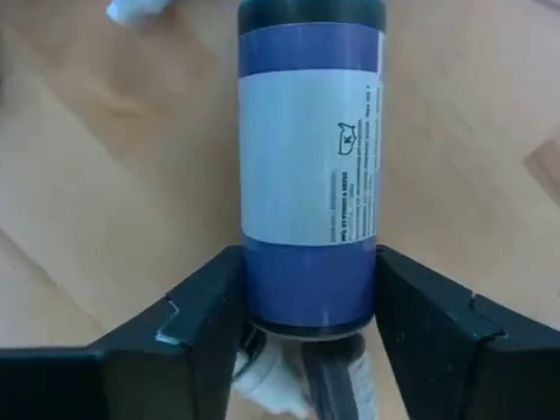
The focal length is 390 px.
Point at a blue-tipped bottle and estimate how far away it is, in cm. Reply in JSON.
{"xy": [310, 24], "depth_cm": 7.7}
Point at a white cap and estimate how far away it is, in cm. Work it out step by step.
Location: (267, 384)
Endpoints: (249, 399), (294, 373)
Size in the image = sqrt((294 - 249)**2 + (399 - 373)**2) = 52 px
Real size ~ 1.3 cm
Depth = focal length * real size / size in the image = 390 * 1.3 / 52 = 9.8 cm
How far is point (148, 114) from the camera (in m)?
0.111
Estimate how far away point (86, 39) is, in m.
0.108
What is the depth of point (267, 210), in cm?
8.6
